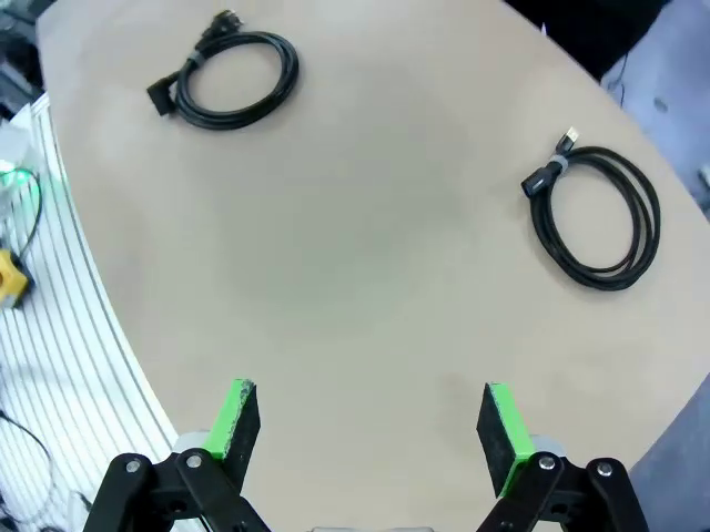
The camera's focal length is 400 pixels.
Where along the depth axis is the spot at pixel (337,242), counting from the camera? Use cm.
36.6 cm.
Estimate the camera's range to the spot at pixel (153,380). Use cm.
35.0 cm.
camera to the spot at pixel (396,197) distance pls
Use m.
0.372 m.
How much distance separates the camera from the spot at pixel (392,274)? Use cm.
35.6 cm.
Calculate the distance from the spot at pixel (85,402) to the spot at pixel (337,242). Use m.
0.474 m.
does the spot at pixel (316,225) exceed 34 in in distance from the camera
No.
